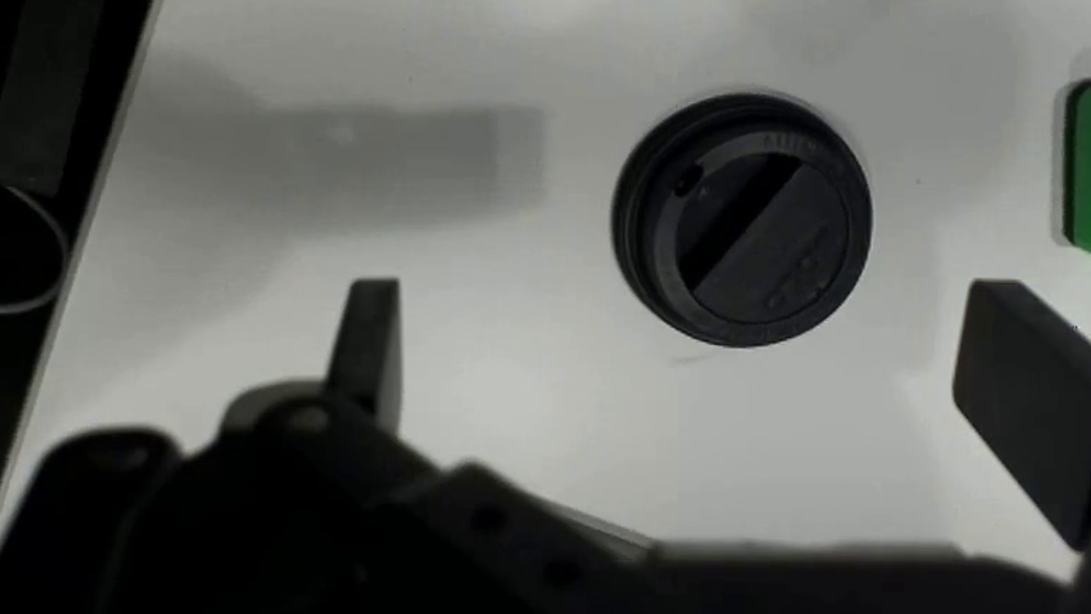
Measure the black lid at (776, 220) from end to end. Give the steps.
Actual size ~ 7.5 cm
Opposite edges: (613, 220), (870, 220)
Apparent size = 870 - 613 = 257 px
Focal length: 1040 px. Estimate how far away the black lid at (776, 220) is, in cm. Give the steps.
Distance from the camera = focal length * actual size / apparent size = 1040 * 7.5 / 257 = 30.4 cm
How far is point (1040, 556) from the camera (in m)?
0.373
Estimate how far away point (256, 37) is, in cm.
29.2
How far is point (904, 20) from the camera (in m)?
0.313
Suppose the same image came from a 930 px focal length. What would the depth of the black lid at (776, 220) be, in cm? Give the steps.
Distance from the camera = focal length * actual size / apparent size = 930 * 7.5 / 257 = 27.1 cm
